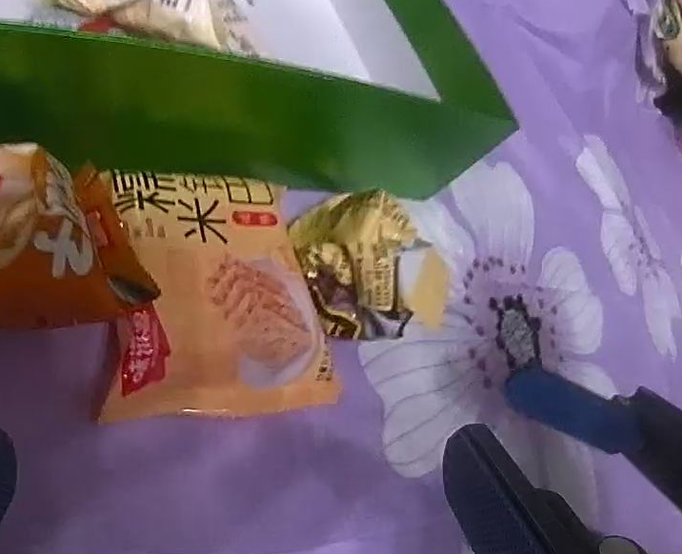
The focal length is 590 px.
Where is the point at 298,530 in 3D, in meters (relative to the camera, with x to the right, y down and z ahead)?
(-0.012, 0.084, 0.182)

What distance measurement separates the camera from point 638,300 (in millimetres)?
482

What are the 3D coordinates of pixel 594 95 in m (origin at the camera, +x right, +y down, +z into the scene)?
(0.339, -0.229, 0.691)

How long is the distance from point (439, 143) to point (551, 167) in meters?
0.24

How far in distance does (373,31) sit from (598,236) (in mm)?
264

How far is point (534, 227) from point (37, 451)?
0.34 metres

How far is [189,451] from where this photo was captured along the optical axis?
0.17m

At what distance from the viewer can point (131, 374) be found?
15.4cm

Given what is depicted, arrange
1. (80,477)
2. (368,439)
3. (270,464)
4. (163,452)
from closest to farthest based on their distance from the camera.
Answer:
(80,477) < (163,452) < (270,464) < (368,439)

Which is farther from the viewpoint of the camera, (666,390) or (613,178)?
(613,178)

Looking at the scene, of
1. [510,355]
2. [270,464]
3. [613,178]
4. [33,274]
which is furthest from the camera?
[613,178]

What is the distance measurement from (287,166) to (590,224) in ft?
1.08

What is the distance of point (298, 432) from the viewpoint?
0.20 m

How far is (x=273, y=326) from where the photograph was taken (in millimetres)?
181

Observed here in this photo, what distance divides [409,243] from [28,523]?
0.517 ft

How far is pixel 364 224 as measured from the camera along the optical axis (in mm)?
203

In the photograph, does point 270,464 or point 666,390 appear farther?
point 666,390

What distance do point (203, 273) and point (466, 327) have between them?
0.512 ft

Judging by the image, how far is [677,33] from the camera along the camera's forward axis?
2.267ft

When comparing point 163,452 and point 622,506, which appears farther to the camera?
point 622,506

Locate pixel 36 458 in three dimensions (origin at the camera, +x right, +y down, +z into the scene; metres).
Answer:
(-0.082, 0.051, 0.141)

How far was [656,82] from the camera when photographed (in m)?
0.80

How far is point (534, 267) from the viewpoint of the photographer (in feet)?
1.21
